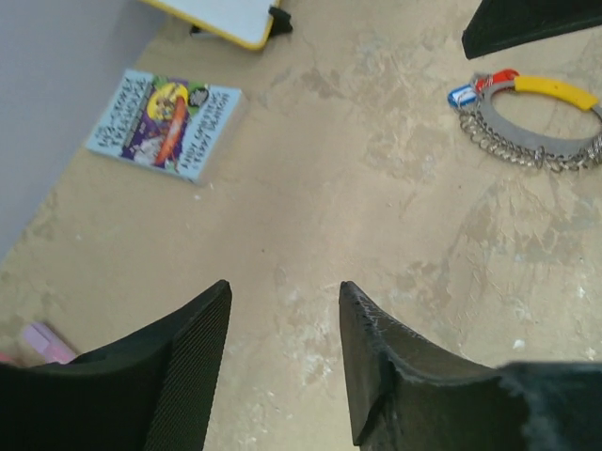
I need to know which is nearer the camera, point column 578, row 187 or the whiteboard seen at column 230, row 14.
Looks like point column 578, row 187.
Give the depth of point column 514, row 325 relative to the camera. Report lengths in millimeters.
About 312 mm.
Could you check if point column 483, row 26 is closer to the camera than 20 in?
yep
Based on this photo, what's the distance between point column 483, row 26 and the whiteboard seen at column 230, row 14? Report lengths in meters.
About 0.396 m apart.
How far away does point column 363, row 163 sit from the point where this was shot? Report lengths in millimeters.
The depth is 406 mm.
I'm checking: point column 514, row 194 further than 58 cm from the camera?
nope
